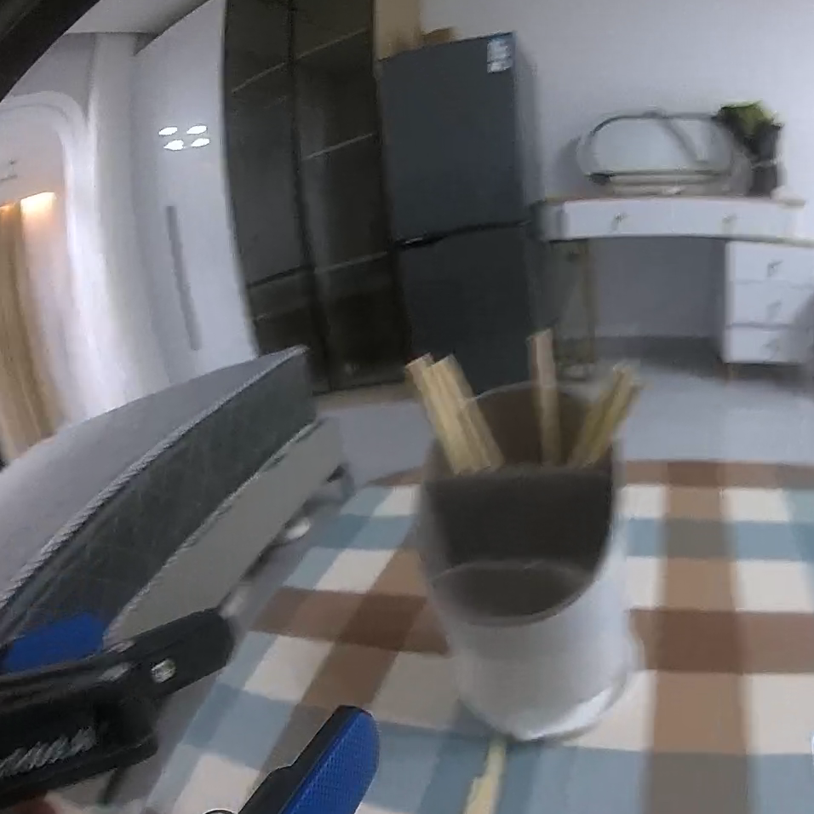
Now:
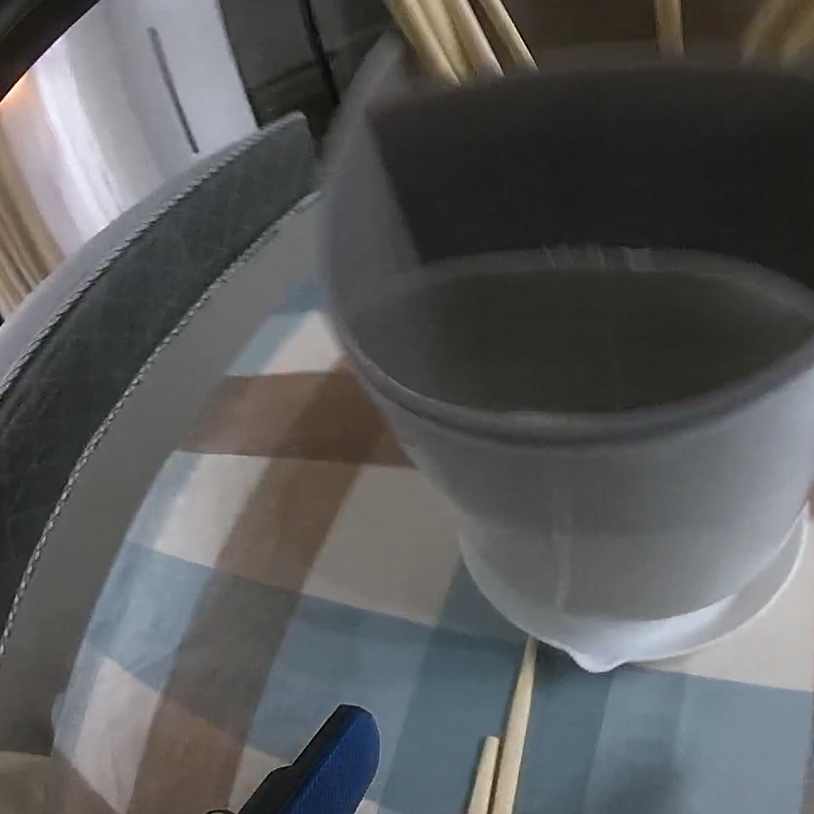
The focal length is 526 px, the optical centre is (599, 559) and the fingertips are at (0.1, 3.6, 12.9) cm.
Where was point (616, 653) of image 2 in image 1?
[535, 729]
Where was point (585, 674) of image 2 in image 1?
[523, 744]
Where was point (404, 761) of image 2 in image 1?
[429, 794]
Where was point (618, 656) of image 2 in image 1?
[536, 731]
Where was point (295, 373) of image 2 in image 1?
[341, 591]
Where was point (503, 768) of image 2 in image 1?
[483, 793]
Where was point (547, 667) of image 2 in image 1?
[509, 746]
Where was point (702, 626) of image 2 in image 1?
[583, 719]
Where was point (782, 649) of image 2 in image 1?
[629, 732]
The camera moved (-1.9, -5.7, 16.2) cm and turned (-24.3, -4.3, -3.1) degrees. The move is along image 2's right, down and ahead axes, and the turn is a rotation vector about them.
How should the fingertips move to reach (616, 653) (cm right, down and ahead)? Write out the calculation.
Match in image 1: (535, 729)
Lens distortion: too large to triangulate
Depth ≈ 14.3 cm
Right of the camera = (x − centre x) × depth ÷ focal length = (616 − 599) × 14.3 ÷ 526 = 0.5 cm
Down from the camera = (y − centre y) × depth ÷ focal length = (653 − 559) × 14.3 ÷ 526 = 2.6 cm
From the fingertips = (right, down, depth) − fingertips = (0.5, 2.6, 14.3) − (0.1, 3.6, 12.9) = (0.4, -1.0, 1.4) cm
Between the fingers? no
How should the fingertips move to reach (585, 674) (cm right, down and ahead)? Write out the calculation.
Match in image 1: (523, 744)
Lens distortion: too large to triangulate
Depth ≈ 15.9 cm
Right of the camera = (x − centre x) × depth ÷ focal length = (585 − 599) × 15.9 ÷ 526 = -0.4 cm
Down from the camera = (y − centre y) × depth ÷ focal length = (674 − 559) × 15.9 ÷ 526 = 3.5 cm
From the fingertips = (right, down, depth) − fingertips = (-0.4, 3.5, 15.9) − (0.1, 3.6, 12.9) = (-0.5, -0.1, 3.0) cm
Between the fingers? no
